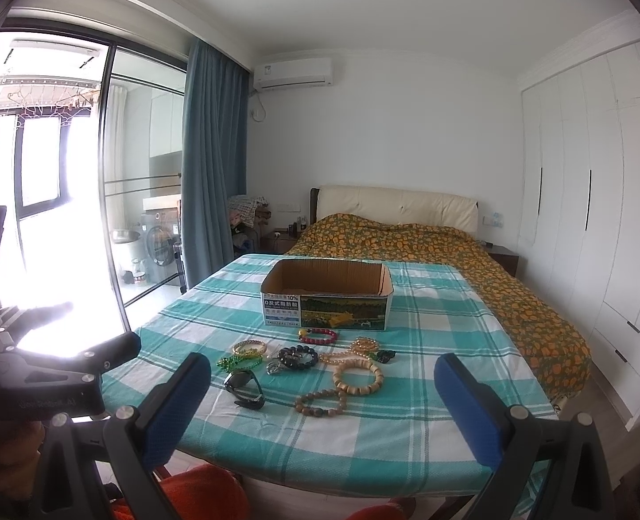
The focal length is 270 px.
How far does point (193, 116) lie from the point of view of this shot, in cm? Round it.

I'd estimate 179 centimeters.

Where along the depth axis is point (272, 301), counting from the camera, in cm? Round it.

Approximately 59 centimeters.

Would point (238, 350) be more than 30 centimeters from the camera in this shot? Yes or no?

Yes.

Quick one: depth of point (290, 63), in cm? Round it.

232 centimeters, roughly.

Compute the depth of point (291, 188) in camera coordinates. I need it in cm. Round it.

Roughly 293 centimeters.

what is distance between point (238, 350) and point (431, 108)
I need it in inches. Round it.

About 115 inches, straight-line.

